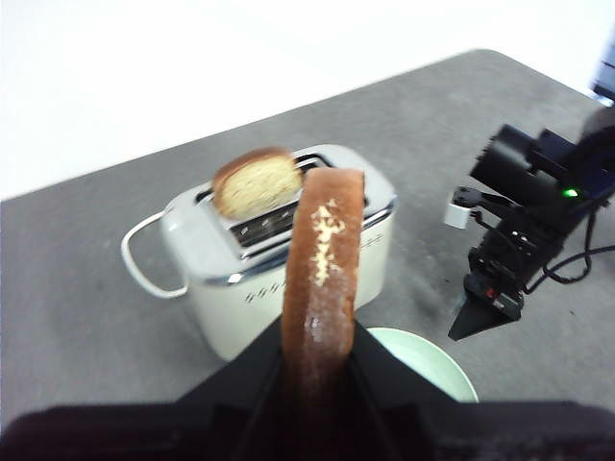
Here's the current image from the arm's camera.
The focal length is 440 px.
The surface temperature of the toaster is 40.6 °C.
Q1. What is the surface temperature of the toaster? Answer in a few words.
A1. 40.6 °C

Q2. which one is more distant the spot at pixel (61, 323) or the spot at pixel (323, 187)
A2. spot at pixel (61, 323)

Q3. Depth reading at the bread located at (324, 260) (cm)? Number only.
A3. 9.3

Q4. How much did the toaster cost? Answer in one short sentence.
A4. I can't tell the toaster's price from the photo.

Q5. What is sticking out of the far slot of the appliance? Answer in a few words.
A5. a slice of bread

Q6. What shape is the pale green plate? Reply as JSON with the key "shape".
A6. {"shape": "round"}

Q7. Looking at this photo, what's the depth of the cream toaster located at (235, 305) (cm)? Number only.
A7. 43.6

